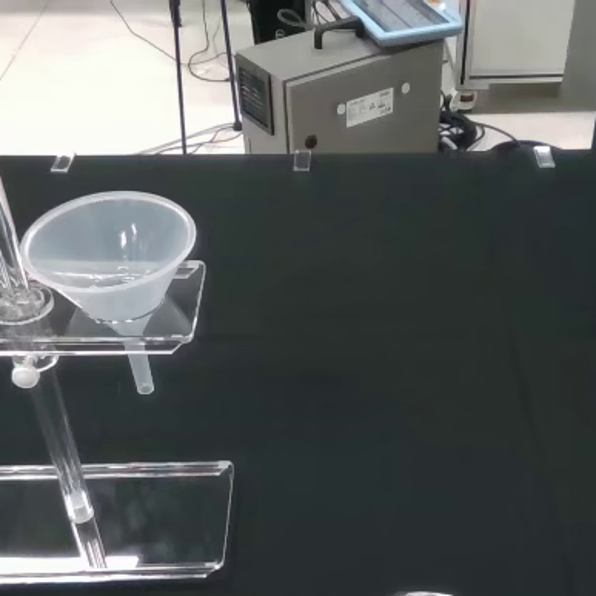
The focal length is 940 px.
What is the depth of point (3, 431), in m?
0.710
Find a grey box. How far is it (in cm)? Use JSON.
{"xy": [331, 93], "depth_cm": 169.8}
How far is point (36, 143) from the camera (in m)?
2.317
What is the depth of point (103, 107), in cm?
247.5
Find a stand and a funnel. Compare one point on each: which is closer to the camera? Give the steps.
Stand: at (54, 525), depth ≈ 63.9 cm
Funnel: at (108, 254), depth ≈ 52.4 cm
Compare the depths: 52.4 < 63.9
Closer to the camera: funnel
